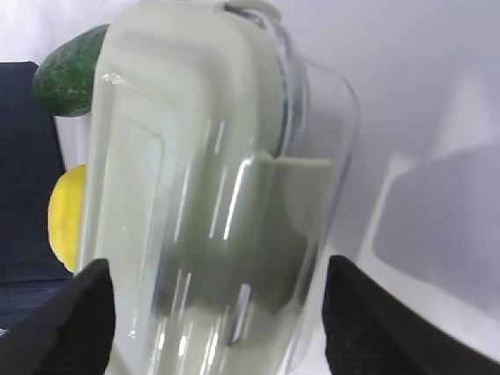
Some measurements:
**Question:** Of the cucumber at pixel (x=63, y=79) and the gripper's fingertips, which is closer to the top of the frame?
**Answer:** the cucumber at pixel (x=63, y=79)

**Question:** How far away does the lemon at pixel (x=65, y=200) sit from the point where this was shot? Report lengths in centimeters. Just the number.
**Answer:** 26.3

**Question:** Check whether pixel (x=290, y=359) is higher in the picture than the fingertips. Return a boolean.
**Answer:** false

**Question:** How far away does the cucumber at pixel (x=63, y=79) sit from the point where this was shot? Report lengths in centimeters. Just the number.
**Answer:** 26.3

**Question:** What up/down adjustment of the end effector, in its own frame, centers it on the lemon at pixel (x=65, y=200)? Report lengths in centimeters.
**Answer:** down by 3.9

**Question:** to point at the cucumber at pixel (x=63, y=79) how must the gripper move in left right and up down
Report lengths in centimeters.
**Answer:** left by 8.8, up by 2.8

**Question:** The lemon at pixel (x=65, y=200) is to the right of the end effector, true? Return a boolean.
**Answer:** false

